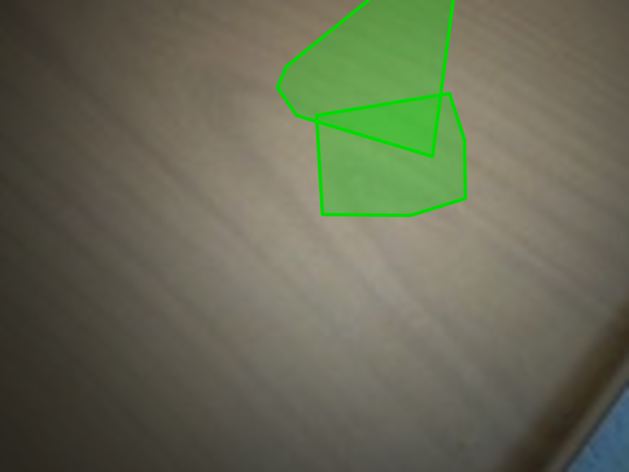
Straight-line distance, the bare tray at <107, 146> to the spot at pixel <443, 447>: 9.8 cm.
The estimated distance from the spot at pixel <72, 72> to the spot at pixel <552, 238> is 11.6 cm.
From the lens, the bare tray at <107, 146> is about 21.2 cm away.
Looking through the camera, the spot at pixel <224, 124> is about 21.4 cm away.
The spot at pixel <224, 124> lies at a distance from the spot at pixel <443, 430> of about 8.3 cm.
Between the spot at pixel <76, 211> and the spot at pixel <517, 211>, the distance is 9.4 cm.
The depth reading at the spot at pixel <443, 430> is 18.0 cm.
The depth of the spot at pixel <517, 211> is 20.3 cm.
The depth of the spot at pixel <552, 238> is 20.0 cm.
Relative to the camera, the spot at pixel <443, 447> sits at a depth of 17.9 cm.
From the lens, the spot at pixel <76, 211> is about 20.4 cm away.
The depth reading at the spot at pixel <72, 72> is 22.2 cm.
